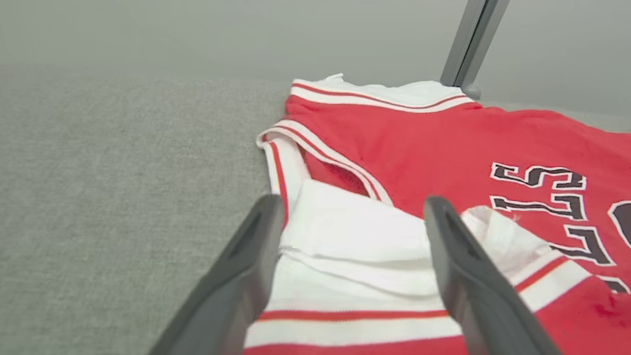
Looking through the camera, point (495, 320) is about 6.5 cm away.
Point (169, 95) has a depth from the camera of 30.7 cm.
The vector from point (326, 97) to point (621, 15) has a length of 61.1 cm.
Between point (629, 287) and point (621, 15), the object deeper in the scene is point (621, 15).
